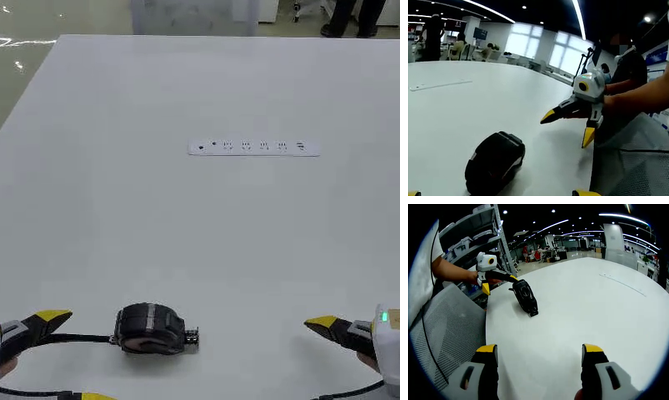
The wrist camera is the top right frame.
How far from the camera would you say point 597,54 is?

199 cm.

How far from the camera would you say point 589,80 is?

32 cm.

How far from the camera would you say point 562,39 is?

553 cm.

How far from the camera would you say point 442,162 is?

16 cm.

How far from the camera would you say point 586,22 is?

379 cm.

